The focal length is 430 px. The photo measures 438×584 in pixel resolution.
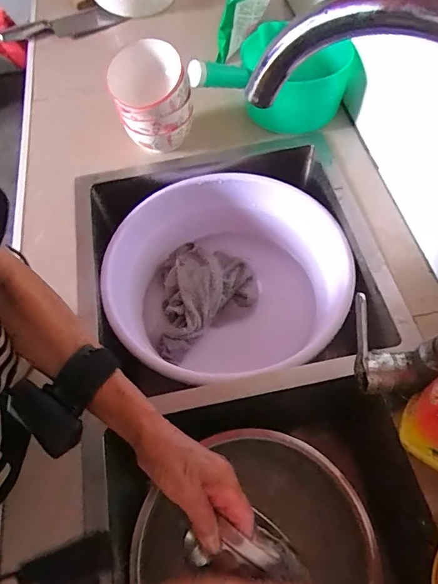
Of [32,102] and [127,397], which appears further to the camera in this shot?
[32,102]

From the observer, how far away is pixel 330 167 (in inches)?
26.95

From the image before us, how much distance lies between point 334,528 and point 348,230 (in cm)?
39.7

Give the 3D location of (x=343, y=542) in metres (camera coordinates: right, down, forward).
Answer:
(0.141, 0.283, 0.485)

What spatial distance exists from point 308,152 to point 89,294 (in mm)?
419

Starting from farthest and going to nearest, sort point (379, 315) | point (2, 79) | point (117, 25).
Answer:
point (2, 79) → point (117, 25) → point (379, 315)

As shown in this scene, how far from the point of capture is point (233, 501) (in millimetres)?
363

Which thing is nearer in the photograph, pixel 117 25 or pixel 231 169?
pixel 231 169

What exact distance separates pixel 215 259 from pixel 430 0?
0.57 metres

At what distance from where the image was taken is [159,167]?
0.72 m

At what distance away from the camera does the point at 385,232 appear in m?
0.61

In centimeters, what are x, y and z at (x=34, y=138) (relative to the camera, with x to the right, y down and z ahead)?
(-33.4, -27.8, 77.6)

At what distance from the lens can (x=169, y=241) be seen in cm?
78.4

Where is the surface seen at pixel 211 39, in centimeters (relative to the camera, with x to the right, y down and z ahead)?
(-1.8, -57.9, 98.2)

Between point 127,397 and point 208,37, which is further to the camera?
point 208,37

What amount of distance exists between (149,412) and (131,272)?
0.44 m

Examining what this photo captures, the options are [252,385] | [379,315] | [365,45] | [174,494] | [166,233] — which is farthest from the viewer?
[166,233]

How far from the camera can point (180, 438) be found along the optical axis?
37.1 centimetres

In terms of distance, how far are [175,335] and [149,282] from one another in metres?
0.14

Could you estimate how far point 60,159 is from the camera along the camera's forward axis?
742 mm

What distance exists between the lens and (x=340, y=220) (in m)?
0.66

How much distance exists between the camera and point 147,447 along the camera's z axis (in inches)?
14.12

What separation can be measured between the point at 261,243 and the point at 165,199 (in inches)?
7.61
